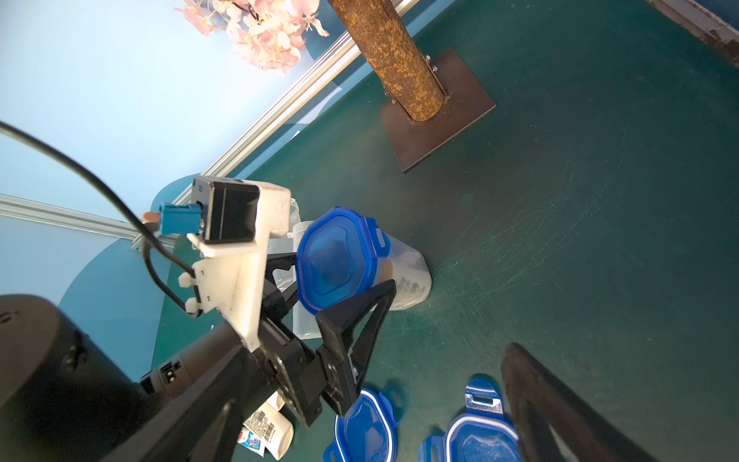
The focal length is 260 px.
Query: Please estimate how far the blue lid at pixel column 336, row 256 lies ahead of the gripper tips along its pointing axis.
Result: I'd say 12.3 centimeters.
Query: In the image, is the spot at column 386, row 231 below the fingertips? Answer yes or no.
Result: No.
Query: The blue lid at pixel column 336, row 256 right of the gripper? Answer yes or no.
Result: no
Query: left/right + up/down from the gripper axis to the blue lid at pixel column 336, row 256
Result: Go 3.1 centimeters left and 4.1 centimeters down.
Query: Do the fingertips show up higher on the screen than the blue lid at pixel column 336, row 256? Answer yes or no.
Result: No.
